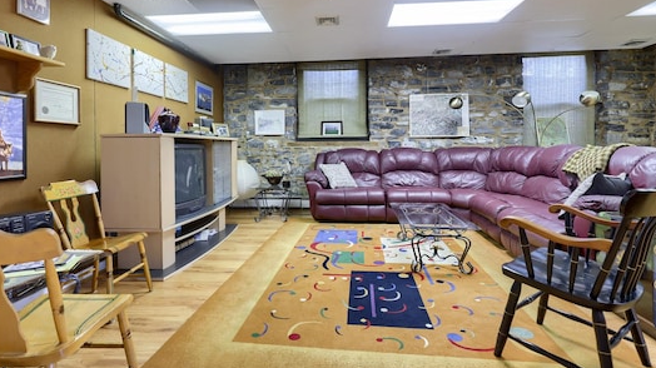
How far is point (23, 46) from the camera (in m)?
1.92
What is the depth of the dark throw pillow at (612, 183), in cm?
227.0
